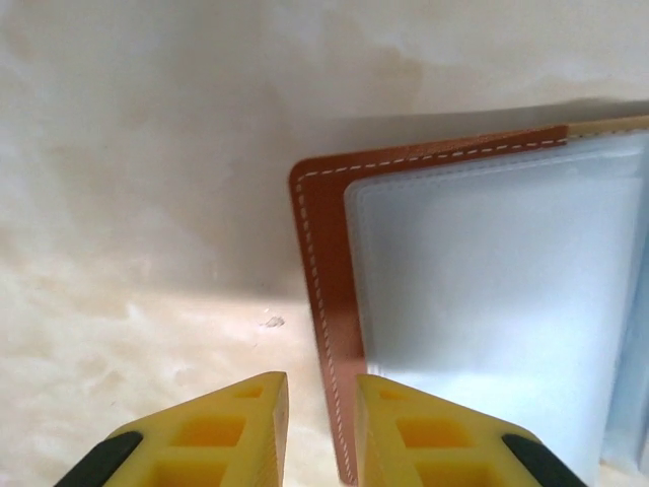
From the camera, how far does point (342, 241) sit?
0.325ft

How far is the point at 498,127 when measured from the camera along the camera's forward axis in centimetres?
8.5

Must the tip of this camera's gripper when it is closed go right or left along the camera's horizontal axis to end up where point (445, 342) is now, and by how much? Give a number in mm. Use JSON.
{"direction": "right", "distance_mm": 34}

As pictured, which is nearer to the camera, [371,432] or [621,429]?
[371,432]

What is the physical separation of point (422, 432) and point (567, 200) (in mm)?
61

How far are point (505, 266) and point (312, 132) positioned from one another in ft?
0.188

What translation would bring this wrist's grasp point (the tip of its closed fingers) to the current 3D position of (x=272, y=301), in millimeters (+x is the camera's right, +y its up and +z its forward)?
(-14, 19, 20)

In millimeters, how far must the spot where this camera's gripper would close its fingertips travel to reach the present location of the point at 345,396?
30

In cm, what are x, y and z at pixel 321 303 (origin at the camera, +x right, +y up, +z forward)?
(0.1, -1.5, 10.8)

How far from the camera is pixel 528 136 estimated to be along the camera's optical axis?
0.272 ft

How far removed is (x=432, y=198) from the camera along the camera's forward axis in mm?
93

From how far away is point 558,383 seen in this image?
0.112 m

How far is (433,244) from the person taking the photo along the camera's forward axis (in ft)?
0.321

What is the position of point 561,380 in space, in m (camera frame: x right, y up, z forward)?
(0.069, -0.038, 0.111)

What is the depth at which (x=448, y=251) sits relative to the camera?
9.8 cm

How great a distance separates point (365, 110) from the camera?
87mm

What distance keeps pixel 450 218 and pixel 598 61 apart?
4.2 cm

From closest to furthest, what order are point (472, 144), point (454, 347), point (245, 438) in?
point (245, 438)
point (472, 144)
point (454, 347)

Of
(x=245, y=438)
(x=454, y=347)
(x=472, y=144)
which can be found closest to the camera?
(x=245, y=438)

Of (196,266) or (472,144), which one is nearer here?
(472,144)

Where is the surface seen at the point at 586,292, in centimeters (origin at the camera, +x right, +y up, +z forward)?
(6.8, -1.1, 9.9)

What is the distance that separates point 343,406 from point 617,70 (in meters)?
0.108

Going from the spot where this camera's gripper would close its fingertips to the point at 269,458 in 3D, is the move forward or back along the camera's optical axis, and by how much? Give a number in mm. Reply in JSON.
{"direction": "back", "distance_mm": 26}

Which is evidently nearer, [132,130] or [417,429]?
[417,429]

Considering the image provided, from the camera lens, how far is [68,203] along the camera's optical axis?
0.354ft

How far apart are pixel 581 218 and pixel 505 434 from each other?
2.18 inches
